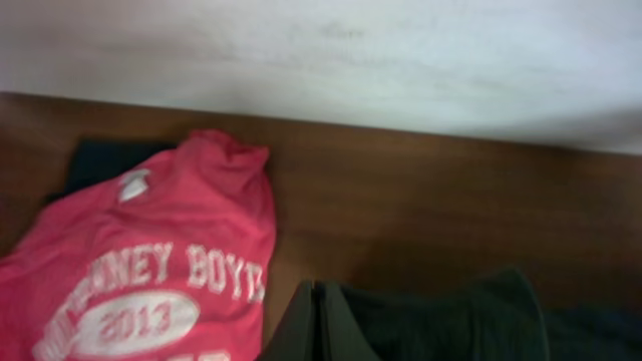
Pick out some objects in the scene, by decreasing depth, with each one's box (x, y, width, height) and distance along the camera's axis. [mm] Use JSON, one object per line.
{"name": "black cloth", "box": [46, 139, 131, 64], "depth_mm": 422}
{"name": "red t-shirt", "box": [0, 130, 275, 231], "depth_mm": 369}

